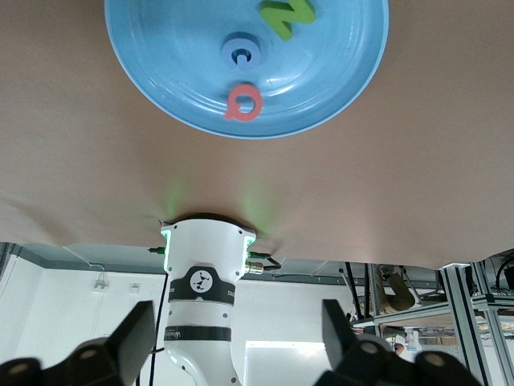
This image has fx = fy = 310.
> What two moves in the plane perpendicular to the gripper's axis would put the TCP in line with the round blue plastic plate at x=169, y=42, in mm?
Move 58 millimeters left and 168 millimeters up.
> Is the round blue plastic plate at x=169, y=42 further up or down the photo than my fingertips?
The round blue plastic plate at x=169, y=42 is further up in the photo.
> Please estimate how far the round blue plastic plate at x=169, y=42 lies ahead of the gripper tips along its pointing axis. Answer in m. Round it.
0.10 meters from the fingertips.
